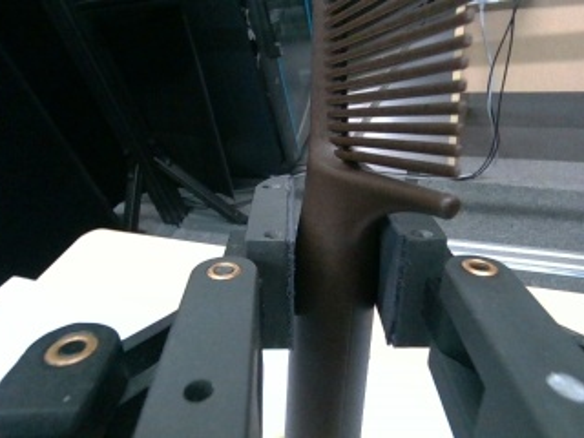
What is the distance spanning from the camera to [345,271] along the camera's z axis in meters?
0.093

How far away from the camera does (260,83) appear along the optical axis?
1269mm

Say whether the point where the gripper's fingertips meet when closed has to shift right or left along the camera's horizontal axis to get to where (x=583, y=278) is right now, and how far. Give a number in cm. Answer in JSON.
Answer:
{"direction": "right", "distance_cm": 73.8}

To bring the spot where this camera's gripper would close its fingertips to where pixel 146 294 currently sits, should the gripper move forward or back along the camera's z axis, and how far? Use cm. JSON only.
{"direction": "forward", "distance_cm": 29.3}

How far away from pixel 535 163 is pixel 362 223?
1528 millimetres

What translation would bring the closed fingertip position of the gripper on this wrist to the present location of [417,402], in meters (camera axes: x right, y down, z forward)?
(0.069, 0.109, 0.139)

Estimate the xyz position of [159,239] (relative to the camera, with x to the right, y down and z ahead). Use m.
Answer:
(-0.156, 0.025, 0.469)

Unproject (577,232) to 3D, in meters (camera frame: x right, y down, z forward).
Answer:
(0.810, 0.039, 1.098)

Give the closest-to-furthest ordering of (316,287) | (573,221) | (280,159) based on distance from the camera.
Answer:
(316,287)
(573,221)
(280,159)

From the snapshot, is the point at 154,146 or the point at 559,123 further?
the point at 559,123

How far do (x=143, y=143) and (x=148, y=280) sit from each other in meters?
0.995

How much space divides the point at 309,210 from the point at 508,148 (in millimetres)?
1587

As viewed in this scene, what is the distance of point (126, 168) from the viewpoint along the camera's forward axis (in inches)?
53.97

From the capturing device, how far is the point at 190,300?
70mm

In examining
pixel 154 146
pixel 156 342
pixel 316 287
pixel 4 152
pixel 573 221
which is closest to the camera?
pixel 156 342

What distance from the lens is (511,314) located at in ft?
0.208

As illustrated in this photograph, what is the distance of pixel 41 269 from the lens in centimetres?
110.8

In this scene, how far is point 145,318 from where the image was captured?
1.168 feet

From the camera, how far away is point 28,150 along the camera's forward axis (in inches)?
42.03

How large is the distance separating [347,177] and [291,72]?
1462 mm

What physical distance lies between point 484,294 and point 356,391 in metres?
0.053

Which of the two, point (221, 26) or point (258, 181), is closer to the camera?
point (221, 26)

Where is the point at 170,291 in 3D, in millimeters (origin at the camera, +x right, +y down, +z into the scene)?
(-122, 73, 402)

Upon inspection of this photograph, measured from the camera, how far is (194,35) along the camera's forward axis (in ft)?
3.945

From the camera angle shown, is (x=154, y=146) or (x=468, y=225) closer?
(x=468, y=225)

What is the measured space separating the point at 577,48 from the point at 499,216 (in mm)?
490

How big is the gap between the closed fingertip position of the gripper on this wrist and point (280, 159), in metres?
1.379
